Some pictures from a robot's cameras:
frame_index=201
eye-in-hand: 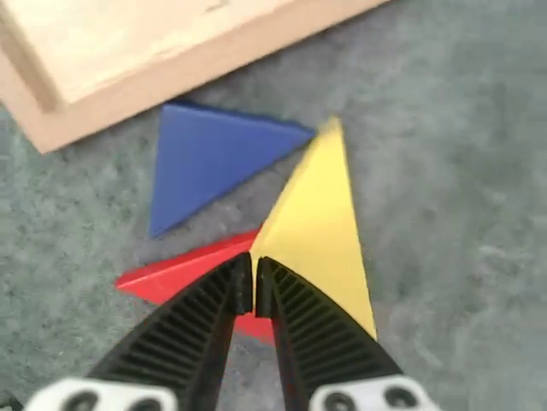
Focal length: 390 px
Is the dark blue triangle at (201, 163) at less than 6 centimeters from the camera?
no
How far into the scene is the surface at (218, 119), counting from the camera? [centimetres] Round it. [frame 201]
12
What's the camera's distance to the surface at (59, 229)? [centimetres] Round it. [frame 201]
14
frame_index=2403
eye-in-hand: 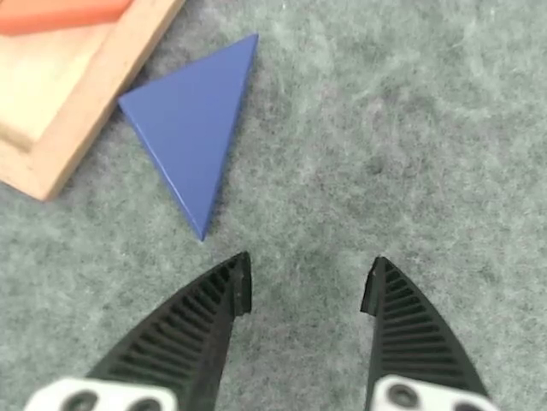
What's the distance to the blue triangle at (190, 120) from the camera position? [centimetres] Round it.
11
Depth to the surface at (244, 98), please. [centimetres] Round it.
13
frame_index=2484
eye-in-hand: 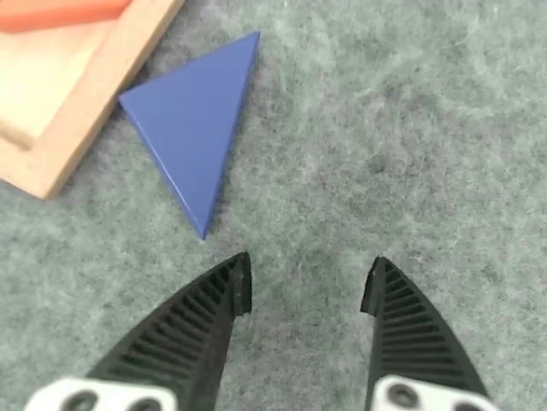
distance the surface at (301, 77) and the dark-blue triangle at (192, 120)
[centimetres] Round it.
4
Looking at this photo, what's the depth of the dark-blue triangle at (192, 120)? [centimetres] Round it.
11
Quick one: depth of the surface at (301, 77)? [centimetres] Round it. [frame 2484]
13
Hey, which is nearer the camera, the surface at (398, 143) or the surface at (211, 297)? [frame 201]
surface at (211, 297)
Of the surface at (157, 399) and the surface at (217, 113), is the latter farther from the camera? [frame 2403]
yes
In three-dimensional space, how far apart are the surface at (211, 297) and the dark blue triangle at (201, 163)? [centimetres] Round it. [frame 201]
5
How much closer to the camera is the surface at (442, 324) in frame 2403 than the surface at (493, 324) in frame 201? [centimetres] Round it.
8
